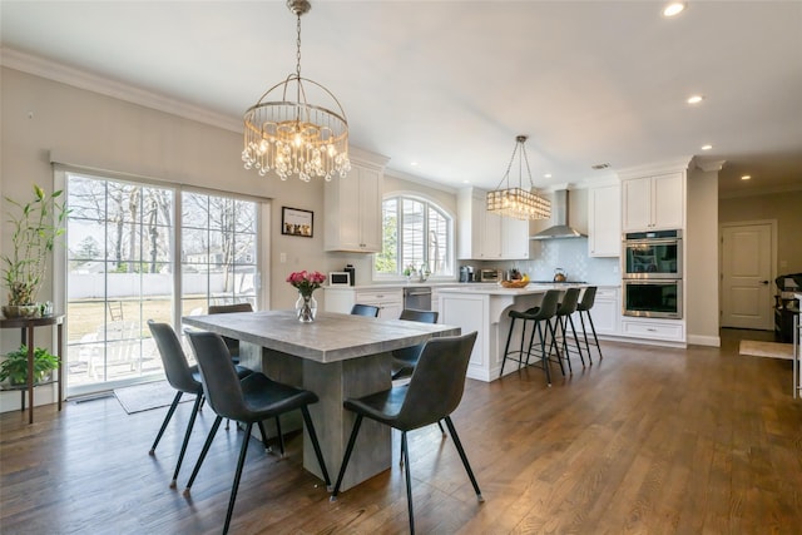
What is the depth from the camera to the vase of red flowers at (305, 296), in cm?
245.9
